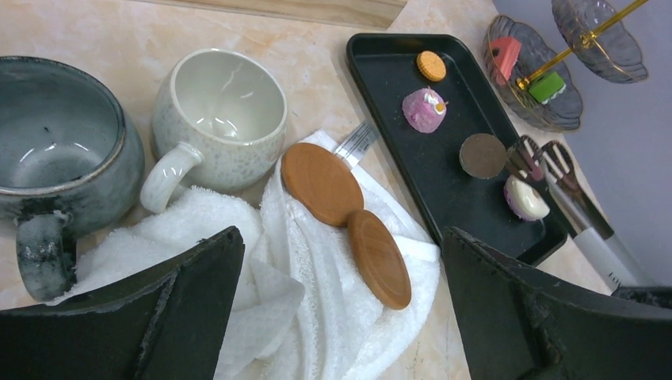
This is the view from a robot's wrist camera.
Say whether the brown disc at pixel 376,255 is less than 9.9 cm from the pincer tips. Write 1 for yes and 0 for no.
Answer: 0
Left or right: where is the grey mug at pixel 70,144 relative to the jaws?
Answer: left
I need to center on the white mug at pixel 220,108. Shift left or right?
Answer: left
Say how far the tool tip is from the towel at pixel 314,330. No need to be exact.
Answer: 8 cm
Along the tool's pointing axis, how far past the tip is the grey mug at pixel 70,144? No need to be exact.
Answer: 10 cm
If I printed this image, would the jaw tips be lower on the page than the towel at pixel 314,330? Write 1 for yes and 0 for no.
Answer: 0
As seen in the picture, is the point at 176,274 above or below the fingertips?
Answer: below
